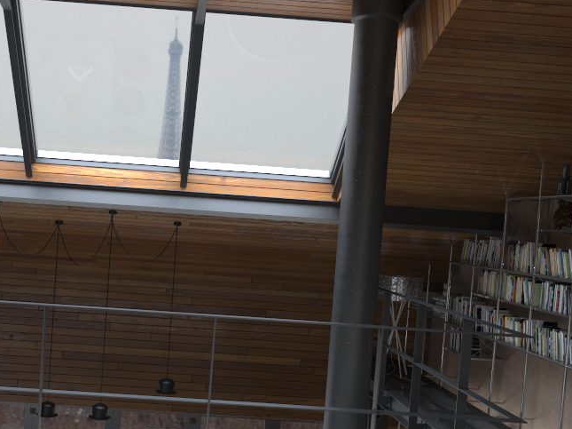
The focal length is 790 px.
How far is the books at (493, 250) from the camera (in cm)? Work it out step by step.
Opposite edges: (496, 237), (490, 266)
True size ≈ 25.1 cm
Size in the image = √((496 - 490)² + (266 - 237)²) = 30 px
Depth = focal length × true size / size in the image = 790 × 25.1 / 30 = 661.0 cm
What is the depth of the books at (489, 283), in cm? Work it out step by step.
Opposite edges: (477, 283), (505, 283)
True size ≈ 23.7 cm
Size in the image = 505 - 477 = 28 px
Depth = focal length × true size / size in the image = 790 × 23.7 / 28 = 668.7 cm
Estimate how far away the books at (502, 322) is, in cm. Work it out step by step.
Opposite edges: (500, 308), (501, 340)
True size ≈ 26.7 cm
Size in the image = √((501 - 500)² + (340 - 308)²) = 32 px
Depth = focal length × true size / size in the image = 790 × 26.7 / 32 = 659.2 cm
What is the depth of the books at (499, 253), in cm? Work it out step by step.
Opposite edges: (498, 238), (499, 267)
True size ≈ 24.2 cm
Size in the image = √((499 - 498)² + (267 - 238)²) = 29 px
Depth = focal length × true size / size in the image = 790 × 24.2 / 29 = 659.2 cm
